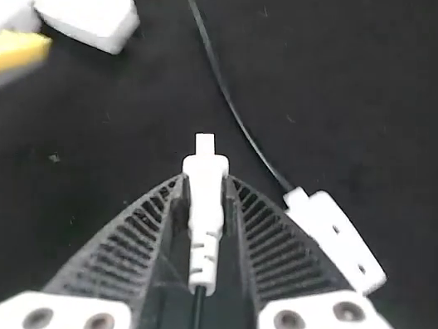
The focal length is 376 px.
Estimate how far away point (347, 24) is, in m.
0.238
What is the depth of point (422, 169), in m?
0.215
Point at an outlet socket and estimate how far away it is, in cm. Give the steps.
Location: (336, 240)
Endpoints: (295, 189), (381, 285)
Size in pixels = √((381 − 295)² + (285 − 189)²) = 129 px
Physical size ≈ 6.5 cm
Distance from the camera = focal length × physical size / size in pixels = 376 × 6.5 / 129 = 18.9 cm
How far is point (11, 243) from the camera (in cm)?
19.3
